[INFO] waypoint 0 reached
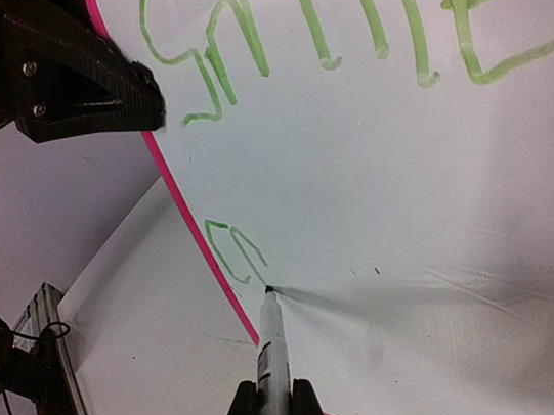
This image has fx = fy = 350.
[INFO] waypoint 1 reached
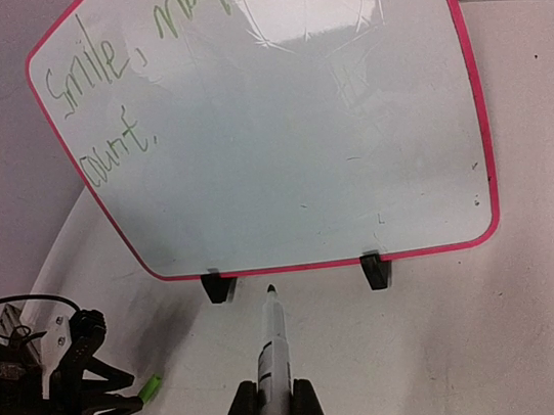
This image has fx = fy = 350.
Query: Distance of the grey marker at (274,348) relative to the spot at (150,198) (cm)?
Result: 24cm
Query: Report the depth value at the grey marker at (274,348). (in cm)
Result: It's 11cm away.
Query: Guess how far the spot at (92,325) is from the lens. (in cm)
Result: I'd say 25cm.
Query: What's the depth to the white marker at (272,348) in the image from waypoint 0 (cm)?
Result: 11cm, roughly.
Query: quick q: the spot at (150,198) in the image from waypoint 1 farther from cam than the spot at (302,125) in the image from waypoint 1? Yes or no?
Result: yes
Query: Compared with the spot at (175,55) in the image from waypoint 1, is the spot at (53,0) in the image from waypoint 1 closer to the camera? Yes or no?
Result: no
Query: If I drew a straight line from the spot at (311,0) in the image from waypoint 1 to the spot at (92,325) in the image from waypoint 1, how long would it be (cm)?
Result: Around 28cm.
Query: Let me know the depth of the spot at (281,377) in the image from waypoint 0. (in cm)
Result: I'd say 10cm.
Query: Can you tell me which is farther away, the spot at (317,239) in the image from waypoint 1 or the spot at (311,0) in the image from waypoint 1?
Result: It would be the spot at (317,239) in the image from waypoint 1.
